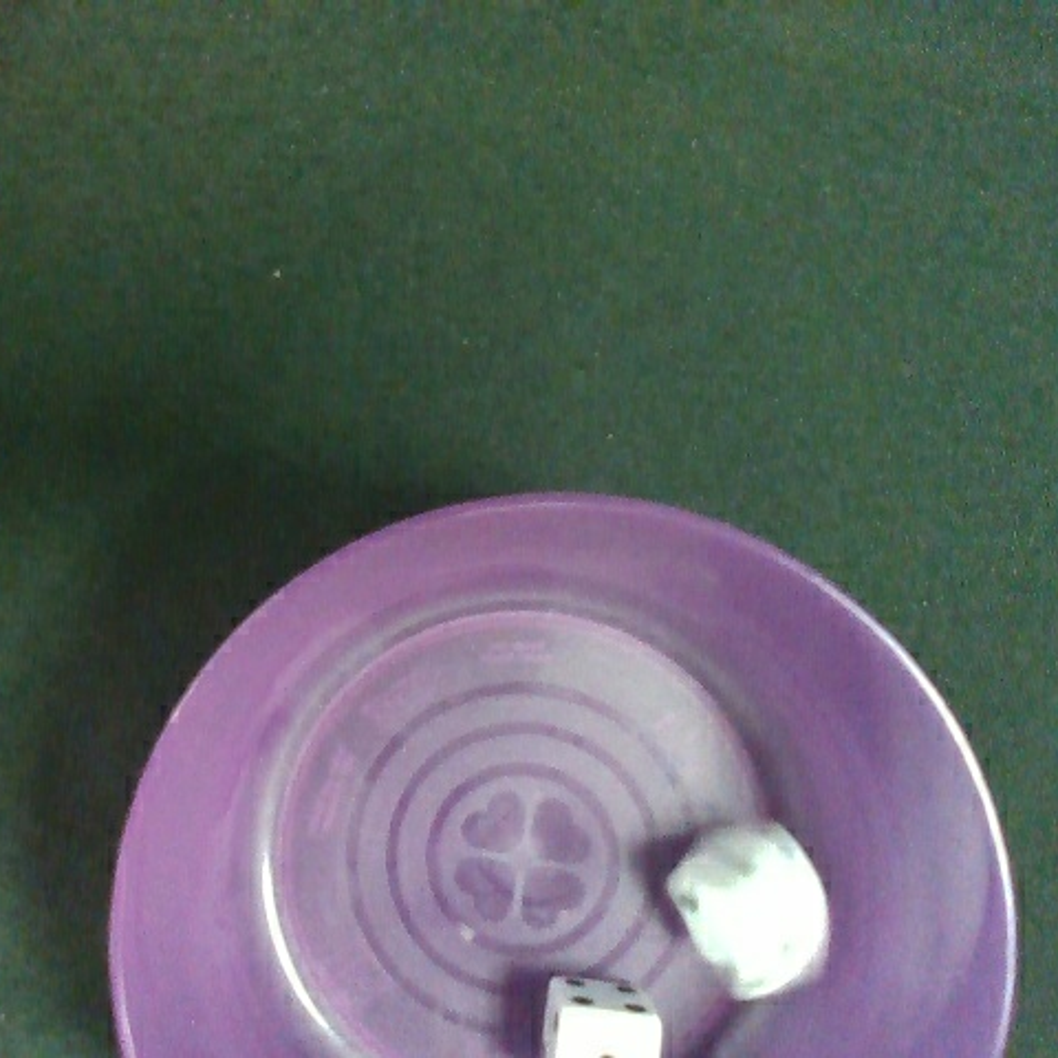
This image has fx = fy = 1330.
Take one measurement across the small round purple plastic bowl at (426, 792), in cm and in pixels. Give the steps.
Real size ≈ 11.4 cm
Edge pixels: (144, 776), (979, 776)
Apparent size = 979 - 144 = 835 px
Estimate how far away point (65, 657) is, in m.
0.231
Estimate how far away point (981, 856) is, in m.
0.186
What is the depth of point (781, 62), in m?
0.228
